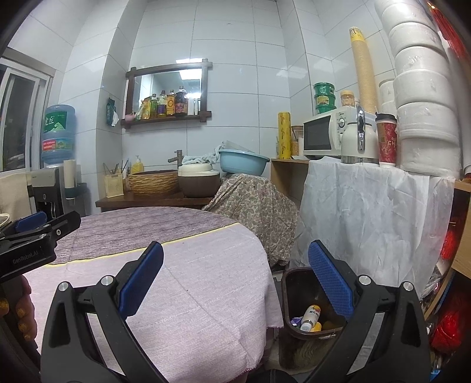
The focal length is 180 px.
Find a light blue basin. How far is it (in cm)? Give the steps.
Pixel: (243, 162)
Opposite edges: (219, 160), (266, 164)
Apparent size = √((266 - 219)² + (164 - 160)²) = 47 px
Real size ≈ 30.0 cm
Depth = focal length · real size / apparent size = 180 · 30.0 / 47 = 114.9 cm
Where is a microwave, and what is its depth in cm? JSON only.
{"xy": [322, 138], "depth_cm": 88.5}
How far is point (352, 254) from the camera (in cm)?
48.3
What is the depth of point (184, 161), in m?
1.019
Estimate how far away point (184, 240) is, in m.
0.477
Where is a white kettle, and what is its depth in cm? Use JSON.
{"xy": [359, 141], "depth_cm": 53.2}
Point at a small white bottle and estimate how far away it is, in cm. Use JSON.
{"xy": [312, 317], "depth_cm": 54.2}
